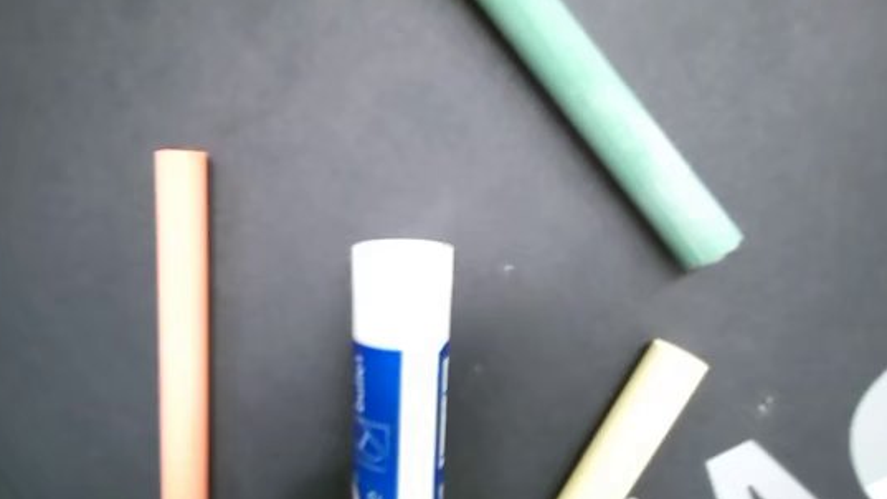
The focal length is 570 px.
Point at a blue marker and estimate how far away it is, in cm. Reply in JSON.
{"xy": [400, 403], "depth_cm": 10.0}
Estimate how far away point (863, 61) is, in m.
0.09
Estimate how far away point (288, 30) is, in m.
0.11
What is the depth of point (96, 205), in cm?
12.2
